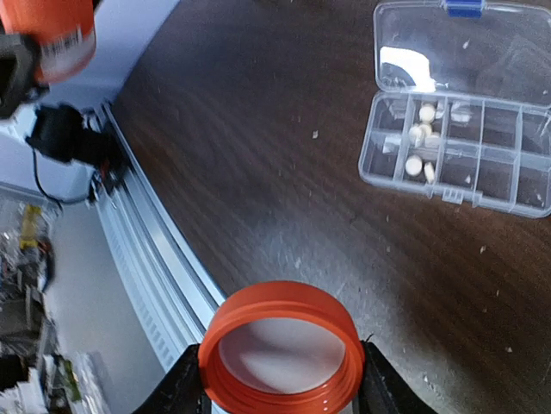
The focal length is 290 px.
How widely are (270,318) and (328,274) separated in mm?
119

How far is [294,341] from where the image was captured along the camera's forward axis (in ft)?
0.28

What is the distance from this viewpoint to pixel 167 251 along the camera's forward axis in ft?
1.00

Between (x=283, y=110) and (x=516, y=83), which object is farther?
(x=283, y=110)

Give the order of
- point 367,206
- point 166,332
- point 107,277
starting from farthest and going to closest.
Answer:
1. point 107,277
2. point 166,332
3. point 367,206

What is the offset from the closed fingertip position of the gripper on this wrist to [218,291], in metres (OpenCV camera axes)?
(-0.057, 0.022, 0.158)

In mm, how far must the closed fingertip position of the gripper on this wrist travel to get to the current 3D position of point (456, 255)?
123

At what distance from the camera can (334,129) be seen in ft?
0.72

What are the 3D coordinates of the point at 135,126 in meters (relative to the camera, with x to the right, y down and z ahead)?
(-0.239, -0.130, 0.432)

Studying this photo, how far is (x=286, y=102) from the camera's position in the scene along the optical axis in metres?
0.25

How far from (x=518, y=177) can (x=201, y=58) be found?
393 mm

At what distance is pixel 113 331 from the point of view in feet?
1.14

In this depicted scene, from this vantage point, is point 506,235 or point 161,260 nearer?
point 506,235

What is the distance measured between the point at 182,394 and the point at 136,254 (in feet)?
1.05

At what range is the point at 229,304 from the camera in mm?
79

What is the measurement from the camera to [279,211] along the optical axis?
233mm

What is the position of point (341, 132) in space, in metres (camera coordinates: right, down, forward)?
(0.047, -0.055, 0.216)

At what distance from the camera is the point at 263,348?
86 millimetres

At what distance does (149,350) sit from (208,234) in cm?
16.7

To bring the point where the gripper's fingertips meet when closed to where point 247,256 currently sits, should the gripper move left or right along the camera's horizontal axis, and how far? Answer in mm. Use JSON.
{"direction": "left", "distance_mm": 29}

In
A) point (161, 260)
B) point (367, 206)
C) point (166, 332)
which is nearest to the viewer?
point (367, 206)

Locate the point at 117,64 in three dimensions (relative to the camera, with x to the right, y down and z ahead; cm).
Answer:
(-36.0, -31.2, 52.8)

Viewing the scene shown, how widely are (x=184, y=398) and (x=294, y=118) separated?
8.86 inches

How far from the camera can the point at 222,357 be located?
0.285 ft

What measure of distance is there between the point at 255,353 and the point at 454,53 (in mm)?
213

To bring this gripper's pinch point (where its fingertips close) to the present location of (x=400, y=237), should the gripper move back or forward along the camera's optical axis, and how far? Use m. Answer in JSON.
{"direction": "forward", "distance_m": 0.083}
